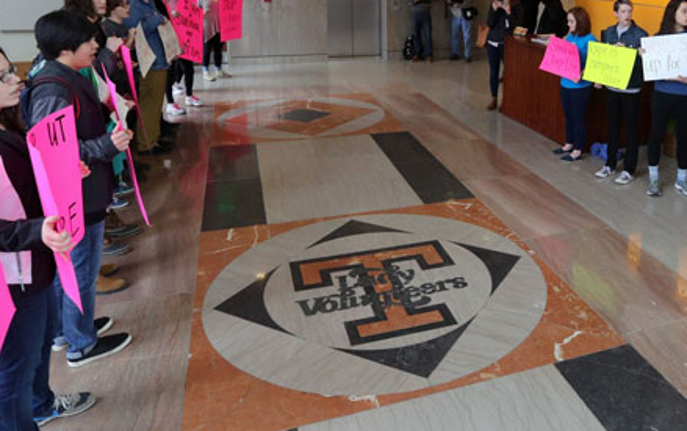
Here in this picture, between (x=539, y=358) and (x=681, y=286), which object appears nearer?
(x=539, y=358)

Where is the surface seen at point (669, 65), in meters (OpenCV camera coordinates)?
(2.47, -1.14, 4.68)

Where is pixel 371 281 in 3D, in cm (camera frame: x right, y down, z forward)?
(17, 39, 370)

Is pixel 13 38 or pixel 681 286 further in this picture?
pixel 13 38

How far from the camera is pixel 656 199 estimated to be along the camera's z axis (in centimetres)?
497

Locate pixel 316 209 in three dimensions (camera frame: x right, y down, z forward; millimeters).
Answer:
(-213, -51, 4872)

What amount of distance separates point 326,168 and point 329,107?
9.06ft

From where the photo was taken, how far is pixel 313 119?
305 inches

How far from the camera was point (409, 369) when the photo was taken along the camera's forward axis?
2.92m

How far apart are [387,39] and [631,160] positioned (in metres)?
8.40

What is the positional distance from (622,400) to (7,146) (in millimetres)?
2604

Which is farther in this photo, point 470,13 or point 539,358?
point 470,13

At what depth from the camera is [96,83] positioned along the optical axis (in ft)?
11.3

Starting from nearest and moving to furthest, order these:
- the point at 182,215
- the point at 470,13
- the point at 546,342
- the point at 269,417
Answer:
the point at 269,417 → the point at 546,342 → the point at 182,215 → the point at 470,13

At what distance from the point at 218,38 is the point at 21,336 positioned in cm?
920

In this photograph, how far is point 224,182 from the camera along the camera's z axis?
5553mm

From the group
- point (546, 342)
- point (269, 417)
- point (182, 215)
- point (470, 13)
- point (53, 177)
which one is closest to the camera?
point (53, 177)

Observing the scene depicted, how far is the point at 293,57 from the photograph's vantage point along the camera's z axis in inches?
499

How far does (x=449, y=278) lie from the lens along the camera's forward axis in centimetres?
374

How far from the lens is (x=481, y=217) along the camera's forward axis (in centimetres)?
465

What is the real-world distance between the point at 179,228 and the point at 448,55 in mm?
9830

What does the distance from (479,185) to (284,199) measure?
1698mm

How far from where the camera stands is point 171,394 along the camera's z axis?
2777mm
